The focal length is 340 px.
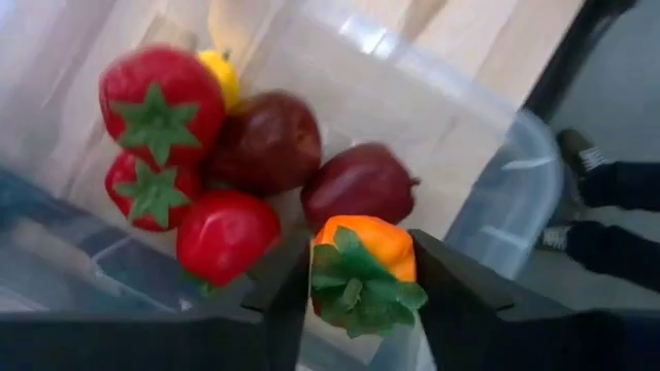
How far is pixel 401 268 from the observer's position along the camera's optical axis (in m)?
0.090

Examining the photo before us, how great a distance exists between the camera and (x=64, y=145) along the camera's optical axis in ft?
0.944

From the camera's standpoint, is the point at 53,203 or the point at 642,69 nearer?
the point at 53,203

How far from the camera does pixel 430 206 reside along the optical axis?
31.8 cm

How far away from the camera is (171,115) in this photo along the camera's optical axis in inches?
7.30

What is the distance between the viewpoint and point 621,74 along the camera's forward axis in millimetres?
1115

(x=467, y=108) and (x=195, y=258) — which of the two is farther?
(x=467, y=108)

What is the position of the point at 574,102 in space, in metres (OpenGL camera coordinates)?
(0.821, 0.291, -1.116)

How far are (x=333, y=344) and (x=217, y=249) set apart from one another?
0.167 meters

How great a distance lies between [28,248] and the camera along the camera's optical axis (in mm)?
281

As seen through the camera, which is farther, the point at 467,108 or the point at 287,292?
the point at 467,108

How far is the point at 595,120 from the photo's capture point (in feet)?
3.699

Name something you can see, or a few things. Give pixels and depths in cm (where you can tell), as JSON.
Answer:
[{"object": "bin", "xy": [496, 187], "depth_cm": 32.1}, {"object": "lemon", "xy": [219, 72]}]

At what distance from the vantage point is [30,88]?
28.2cm

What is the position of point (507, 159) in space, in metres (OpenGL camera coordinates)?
(0.169, 0.028, -0.319)

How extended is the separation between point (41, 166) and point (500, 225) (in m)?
0.423

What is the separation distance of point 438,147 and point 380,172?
0.120m

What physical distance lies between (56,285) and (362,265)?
1.033 ft
